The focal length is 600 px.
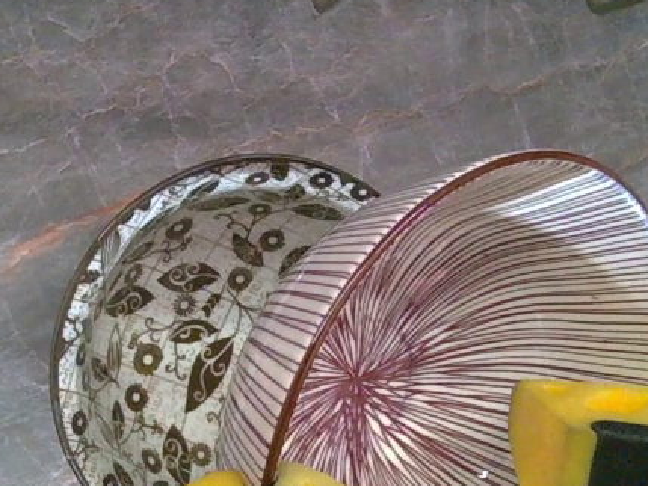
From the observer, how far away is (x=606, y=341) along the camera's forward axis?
15.2 centimetres

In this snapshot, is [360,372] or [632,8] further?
[632,8]

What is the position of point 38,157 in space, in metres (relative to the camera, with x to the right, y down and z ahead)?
(-0.095, -0.028, 0.190)

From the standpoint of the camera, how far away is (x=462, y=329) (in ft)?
0.505

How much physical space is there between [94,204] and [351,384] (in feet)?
0.362

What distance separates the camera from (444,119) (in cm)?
25.0

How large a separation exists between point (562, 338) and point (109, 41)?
0.547ft

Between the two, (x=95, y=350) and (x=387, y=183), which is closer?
(x=95, y=350)

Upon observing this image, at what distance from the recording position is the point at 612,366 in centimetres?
15.3

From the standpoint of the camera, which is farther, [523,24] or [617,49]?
[617,49]

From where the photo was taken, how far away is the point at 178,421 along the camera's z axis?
0.629 feet

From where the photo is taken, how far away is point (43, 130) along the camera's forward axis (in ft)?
0.623

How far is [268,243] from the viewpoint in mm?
198

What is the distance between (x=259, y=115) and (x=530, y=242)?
4.50 inches

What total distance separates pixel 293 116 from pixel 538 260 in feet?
0.367

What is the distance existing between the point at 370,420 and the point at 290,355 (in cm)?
6.8

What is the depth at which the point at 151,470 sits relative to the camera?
0.180 meters

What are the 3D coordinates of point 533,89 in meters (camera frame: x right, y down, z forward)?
(0.088, -0.065, 0.267)

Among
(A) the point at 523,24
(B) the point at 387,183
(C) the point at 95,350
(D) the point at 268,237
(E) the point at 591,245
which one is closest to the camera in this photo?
(E) the point at 591,245

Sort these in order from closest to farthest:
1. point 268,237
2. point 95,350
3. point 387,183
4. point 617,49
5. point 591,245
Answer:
point 591,245 → point 95,350 → point 268,237 → point 387,183 → point 617,49

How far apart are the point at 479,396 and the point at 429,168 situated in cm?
11.6

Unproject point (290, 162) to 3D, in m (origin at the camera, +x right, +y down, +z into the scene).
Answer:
(-0.009, -0.022, 0.166)

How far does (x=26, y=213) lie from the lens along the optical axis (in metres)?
0.188
